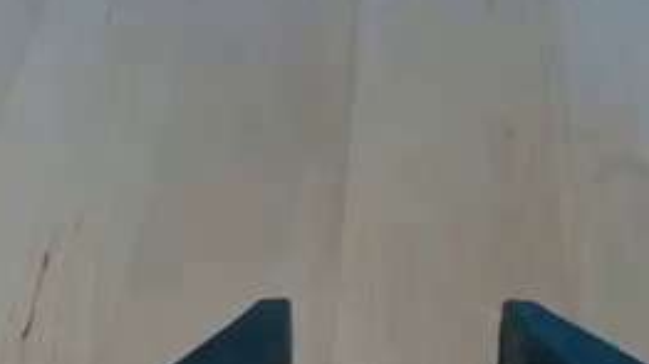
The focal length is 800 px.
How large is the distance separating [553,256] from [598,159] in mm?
28

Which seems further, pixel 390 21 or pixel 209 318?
pixel 390 21

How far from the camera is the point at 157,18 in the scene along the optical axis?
22.2cm

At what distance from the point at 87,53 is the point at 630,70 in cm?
13.9

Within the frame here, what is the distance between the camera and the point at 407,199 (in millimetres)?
178

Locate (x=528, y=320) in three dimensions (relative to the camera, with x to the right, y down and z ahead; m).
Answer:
(0.025, 0.017, 0.100)

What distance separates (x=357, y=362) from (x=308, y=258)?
26 mm

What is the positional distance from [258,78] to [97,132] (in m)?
0.042

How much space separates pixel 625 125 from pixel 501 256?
46 mm

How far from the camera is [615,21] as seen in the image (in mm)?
205

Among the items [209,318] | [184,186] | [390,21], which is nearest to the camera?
[209,318]

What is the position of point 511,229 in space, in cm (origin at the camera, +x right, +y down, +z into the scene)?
(4.0, 1.0, 17.1)

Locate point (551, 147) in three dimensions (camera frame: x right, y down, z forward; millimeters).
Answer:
(51, -8, 183)

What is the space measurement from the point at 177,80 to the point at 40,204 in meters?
0.047

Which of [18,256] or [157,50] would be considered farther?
[157,50]

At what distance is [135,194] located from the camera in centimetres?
18.5

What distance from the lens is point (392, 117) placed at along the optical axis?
193mm

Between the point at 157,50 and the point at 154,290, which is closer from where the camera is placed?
the point at 154,290

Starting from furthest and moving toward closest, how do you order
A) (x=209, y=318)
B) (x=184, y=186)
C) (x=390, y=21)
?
(x=390, y=21) > (x=184, y=186) > (x=209, y=318)

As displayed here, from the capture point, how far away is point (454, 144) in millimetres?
186

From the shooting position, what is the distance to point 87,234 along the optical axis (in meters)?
0.180

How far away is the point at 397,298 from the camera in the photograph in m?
0.163

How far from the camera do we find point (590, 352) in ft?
0.295
